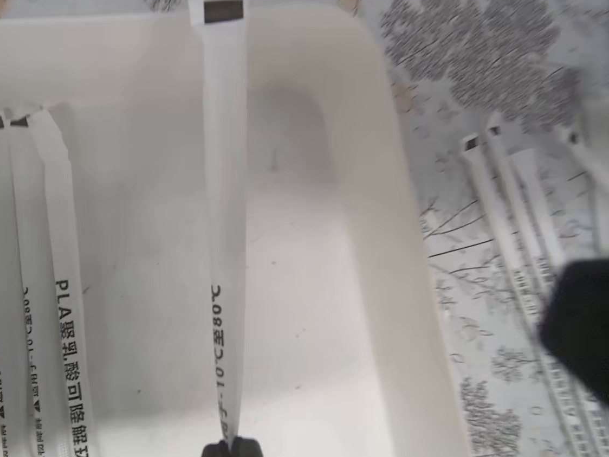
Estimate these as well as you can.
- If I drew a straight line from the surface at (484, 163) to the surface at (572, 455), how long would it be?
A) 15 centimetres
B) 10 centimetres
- A)
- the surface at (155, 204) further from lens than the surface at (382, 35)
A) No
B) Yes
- A)
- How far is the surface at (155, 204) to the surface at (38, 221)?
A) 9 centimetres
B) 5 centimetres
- B)
